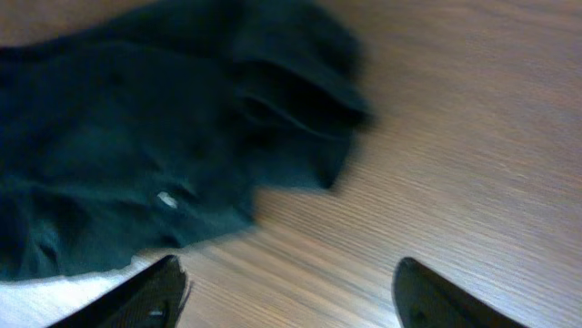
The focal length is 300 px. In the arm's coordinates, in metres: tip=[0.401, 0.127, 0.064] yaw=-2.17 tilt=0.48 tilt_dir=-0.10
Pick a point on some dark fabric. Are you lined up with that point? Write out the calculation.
Dark fabric: at (188, 105)
Spot straight below the gripper: (319, 224)
Error right in the picture ≈ -0.079 m
Error up in the picture ≈ 0.068 m
Picture right, in the arm's axes = (cos(yaw), sin(yaw)) = (cos(-2.17), sin(-2.17)) = (-0.564, -0.826)
Picture up, in the arm's axes = (-sin(yaw), cos(yaw)) = (0.826, -0.564)
Move = error right × picture right + error up × picture up = -0.079 × (-0.564, -0.826) + 0.068 × (0.826, -0.564) = (0.101, 0.027) m
New position = tip + move = (0.401, 0.127) + (0.101, 0.027) = (0.502, 0.154) m
Distance to move = √(0.101² + 0.027²) = 0.105 m
Lined up (within 0.02 m)? 0.105 ≥ 0.02, so no
